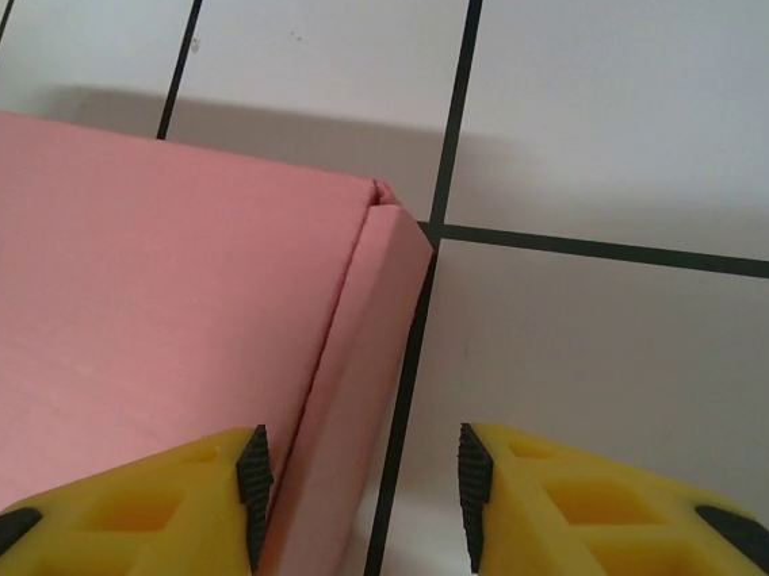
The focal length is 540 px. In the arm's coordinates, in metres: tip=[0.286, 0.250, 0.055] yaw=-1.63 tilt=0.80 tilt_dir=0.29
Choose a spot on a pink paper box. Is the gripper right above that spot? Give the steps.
Pink paper box: pixel (130, 295)
Where the gripper would land: (423, 439)
Gap right in the picture ≈ -0.055 m
Gap up in the picture ≈ 0.034 m
Picture right, in the arm's axes = (cos(yaw), sin(yaw)) = (cos(-1.63), sin(-1.63)) = (-0.059, -0.998)
Picture up, in the arm's axes = (-sin(yaw), cos(yaw)) = (0.998, -0.059)
Move = gap right * picture right + gap up * picture up = -0.055 * (-0.059, -0.998) + 0.034 * (0.998, -0.059) = (0.037, 0.053) m
Target = tip + move = (0.286, 0.250) + (0.037, 0.053) = (0.323, 0.303) m
Distance to move = sqrt(0.037^2 + 0.053^2) = 0.065 m
Lined up (within 0.02 m)? 0.065 >= 0.02, so no
